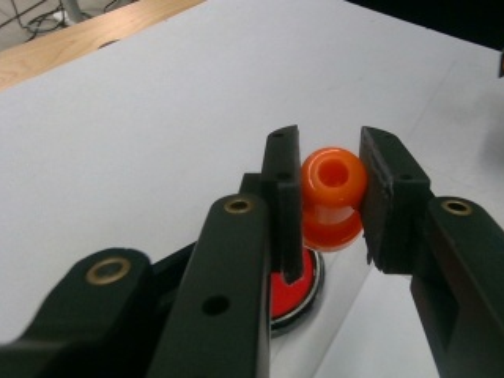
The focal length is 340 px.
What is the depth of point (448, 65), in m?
0.375
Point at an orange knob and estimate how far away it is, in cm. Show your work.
Location: (334, 178)
Edge pixels: (333, 148), (333, 249)
Apparent span = 249 - 148 = 101 px
Physical span ≈ 3.0 cm
Depth = focal length · physical span / apparent span = 340 · 3.0 / 101 = 10.1 cm
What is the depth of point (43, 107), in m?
0.264
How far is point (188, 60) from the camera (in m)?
0.331
